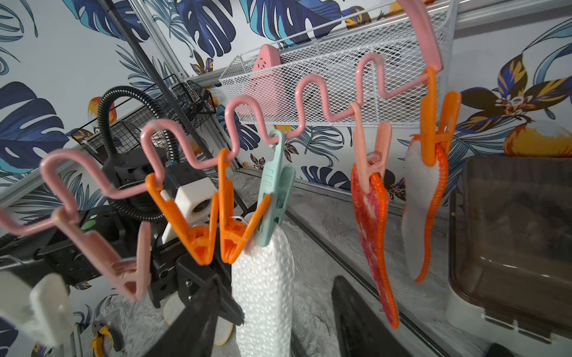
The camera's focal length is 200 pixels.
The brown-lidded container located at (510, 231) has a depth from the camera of 8.7 in.
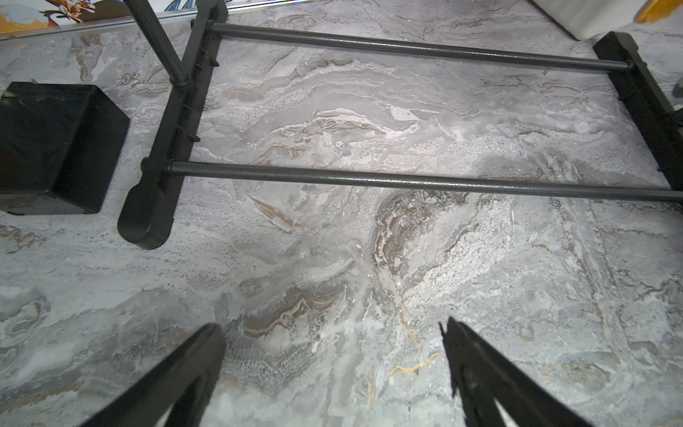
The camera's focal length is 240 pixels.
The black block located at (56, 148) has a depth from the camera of 7.3 in.
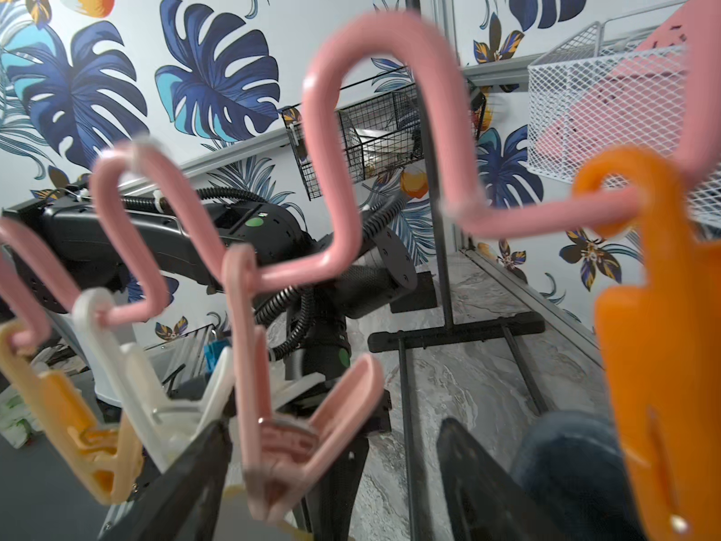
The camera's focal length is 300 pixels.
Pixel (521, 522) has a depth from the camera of 2.5 in.
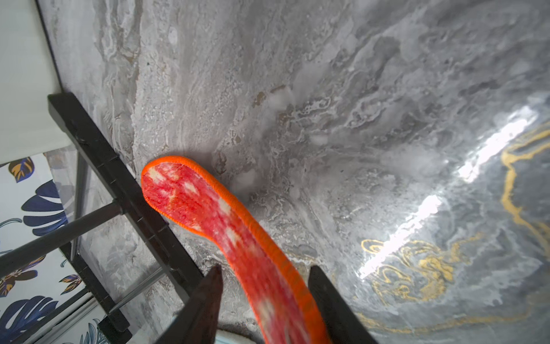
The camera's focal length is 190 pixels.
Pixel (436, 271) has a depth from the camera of 4.2 in.
